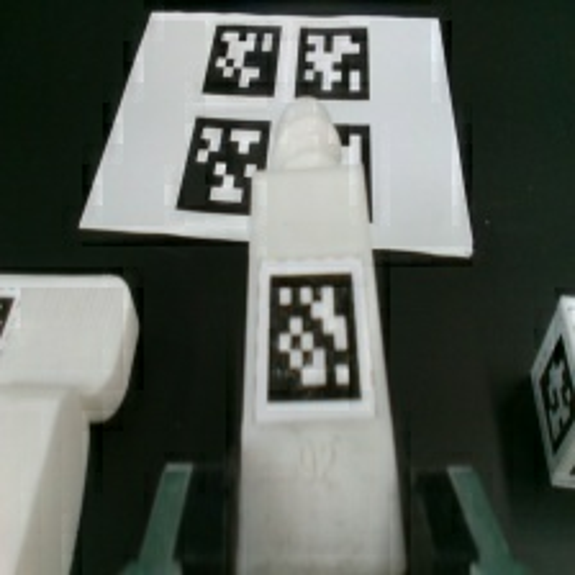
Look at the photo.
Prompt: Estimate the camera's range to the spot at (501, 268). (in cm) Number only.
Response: 20.4

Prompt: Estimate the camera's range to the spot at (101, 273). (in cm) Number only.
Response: 21.2

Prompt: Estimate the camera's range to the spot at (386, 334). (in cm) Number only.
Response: 19.1

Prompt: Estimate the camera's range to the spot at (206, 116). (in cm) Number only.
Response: 26.0

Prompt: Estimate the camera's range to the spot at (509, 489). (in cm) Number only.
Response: 16.1

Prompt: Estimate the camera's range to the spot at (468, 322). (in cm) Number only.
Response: 19.2

